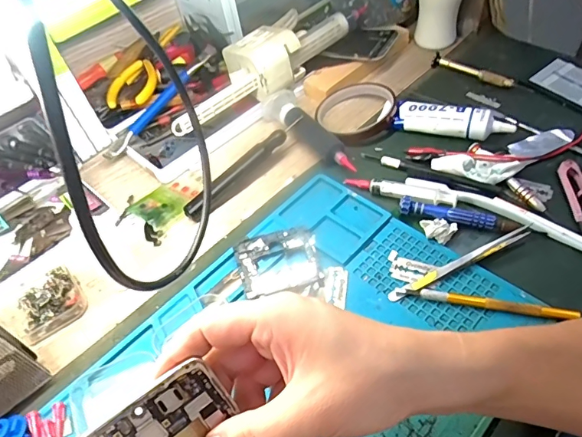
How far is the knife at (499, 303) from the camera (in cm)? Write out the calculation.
Edge pixels: (393, 290), (580, 317)
True span across the view ~ 14.6 cm
Span in pixels = sqrt((580 - 393)**2 + (317 - 290)**2) = 189 px
Focal length ~ 450 px
Distance = focal length * true span / span in pixels = 450 * 14.6 / 189 = 34.8 cm
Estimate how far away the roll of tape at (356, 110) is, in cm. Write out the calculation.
Edge pixels: (314, 114), (395, 114)
True span across the view ~ 8.6 cm
Span in pixels = 395 - 314 = 81 px
Distance = focal length * true span / span in pixels = 450 * 8.6 / 81 = 47.8 cm
